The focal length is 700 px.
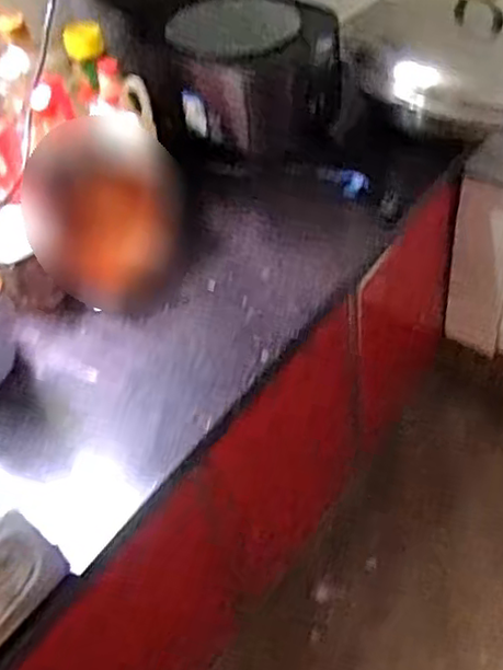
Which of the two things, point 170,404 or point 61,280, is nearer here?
point 170,404

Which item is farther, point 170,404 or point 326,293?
point 326,293

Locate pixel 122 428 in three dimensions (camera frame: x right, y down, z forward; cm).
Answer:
(-16.2, 12.3, 91.6)

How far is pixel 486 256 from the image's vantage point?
1404 millimetres

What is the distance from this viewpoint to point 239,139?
1204mm

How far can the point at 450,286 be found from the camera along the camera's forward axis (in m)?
1.52

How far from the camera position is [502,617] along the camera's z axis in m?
1.32

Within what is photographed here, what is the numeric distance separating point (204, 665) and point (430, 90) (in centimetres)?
104.5

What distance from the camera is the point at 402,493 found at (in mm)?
1527

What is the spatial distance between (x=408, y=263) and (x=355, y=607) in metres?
0.72

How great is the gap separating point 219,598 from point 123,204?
2.185ft

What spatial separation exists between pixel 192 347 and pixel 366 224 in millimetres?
379

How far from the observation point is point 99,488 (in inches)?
33.68

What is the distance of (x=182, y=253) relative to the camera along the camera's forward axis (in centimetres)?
113.6

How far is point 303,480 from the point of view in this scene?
1312 mm

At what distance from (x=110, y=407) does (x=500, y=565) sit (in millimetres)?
962

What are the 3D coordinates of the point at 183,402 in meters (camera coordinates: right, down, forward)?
(-0.084, 0.089, 0.908)

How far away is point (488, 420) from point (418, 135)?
655mm

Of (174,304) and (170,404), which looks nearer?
(170,404)

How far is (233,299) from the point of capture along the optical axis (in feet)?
3.34

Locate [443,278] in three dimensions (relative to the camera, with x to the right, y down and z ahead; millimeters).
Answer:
(411, -117, 1504)
